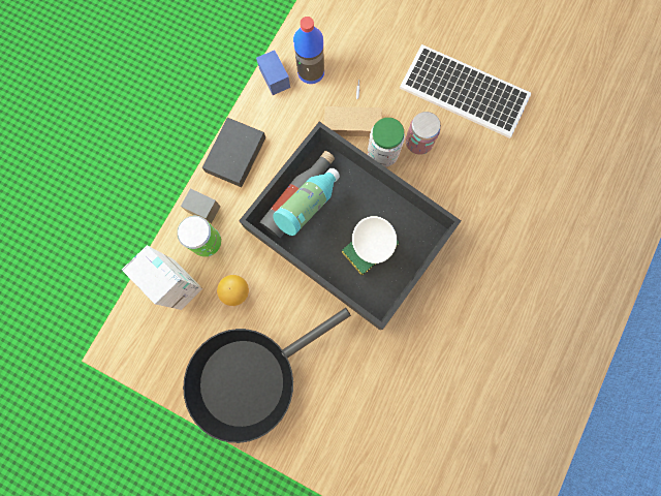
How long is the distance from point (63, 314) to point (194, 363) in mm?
1161

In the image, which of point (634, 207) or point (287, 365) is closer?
point (287, 365)

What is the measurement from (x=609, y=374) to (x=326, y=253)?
0.688m

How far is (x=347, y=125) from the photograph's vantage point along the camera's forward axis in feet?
3.894

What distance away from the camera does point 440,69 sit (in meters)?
1.236

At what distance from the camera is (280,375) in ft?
3.628

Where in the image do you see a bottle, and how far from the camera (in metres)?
(309, 52), 1.111 metres

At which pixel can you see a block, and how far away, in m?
[273, 72], 1.195 m

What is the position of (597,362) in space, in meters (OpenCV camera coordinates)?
(0.604, 0.258, 1.111)

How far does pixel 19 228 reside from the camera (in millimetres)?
2026

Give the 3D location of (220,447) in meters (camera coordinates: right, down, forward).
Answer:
(-0.416, 0.757, 1.858)

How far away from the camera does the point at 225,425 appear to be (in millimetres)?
1083

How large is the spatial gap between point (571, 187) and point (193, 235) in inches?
35.33

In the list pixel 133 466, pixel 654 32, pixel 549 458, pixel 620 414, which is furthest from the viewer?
pixel 133 466

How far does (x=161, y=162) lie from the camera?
207.6cm

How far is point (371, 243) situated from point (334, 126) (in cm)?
30.2

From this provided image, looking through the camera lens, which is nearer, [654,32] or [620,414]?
[620,414]

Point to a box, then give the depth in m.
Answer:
[161, 279], 0.980 m

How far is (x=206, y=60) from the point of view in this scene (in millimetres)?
2166

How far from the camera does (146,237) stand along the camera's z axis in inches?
79.34
